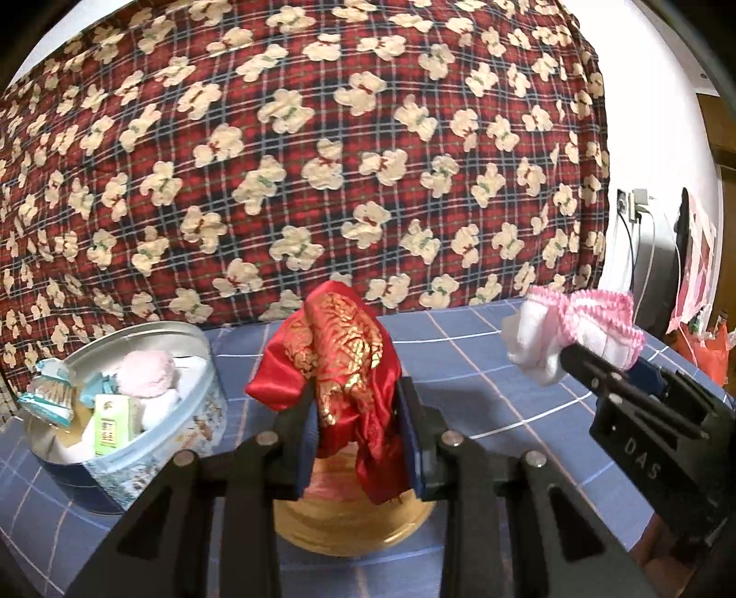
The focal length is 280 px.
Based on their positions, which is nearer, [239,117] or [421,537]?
[421,537]

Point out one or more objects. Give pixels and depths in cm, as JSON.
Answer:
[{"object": "round gold lid", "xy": [353, 520], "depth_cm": 11.6}, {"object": "pink soft ball", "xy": [144, 372], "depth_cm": 21.8}, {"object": "round tin", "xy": [184, 414], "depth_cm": 17.6}, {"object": "pink-edged cloth", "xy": [579, 330], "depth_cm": 12.9}, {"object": "red plaid bear-print quilt", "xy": [322, 161], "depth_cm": 35.3}]

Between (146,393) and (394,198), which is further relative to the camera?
(394,198)

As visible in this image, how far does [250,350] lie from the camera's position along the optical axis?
0.375 metres

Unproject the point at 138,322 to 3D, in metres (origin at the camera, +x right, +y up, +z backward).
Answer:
(-0.405, -0.013, -0.397)

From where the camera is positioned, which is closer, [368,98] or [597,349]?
[597,349]

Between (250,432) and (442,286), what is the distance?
15.56 inches

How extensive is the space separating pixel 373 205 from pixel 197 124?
11.71 inches

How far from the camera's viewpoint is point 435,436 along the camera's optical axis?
81mm

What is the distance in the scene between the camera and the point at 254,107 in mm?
293

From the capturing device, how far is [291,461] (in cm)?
7.0

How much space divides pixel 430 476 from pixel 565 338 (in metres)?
0.120

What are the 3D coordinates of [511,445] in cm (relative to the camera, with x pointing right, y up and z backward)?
(13.5, -11.6, -20.5)

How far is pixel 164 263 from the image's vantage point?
357 mm

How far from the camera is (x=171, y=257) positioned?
357 millimetres

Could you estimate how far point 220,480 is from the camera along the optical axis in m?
0.063

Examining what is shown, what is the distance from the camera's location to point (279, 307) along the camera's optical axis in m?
0.443

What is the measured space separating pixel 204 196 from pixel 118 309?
277mm
